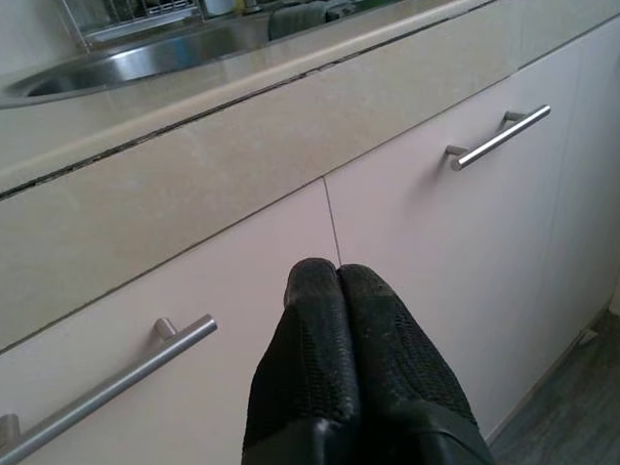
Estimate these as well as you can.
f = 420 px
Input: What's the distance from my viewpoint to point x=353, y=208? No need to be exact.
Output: I'd estimate 35 cm.
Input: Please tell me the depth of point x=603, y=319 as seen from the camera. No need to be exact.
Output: About 102 cm from the camera.
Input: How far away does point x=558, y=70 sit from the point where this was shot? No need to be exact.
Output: The depth is 48 cm.
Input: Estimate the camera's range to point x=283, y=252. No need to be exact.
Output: Looks like 32 cm.
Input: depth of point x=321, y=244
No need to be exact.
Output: It's roughly 34 cm from the lens.
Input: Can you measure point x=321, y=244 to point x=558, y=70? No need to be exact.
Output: Roughly 37 cm.
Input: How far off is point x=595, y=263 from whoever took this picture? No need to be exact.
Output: Maybe 89 cm.
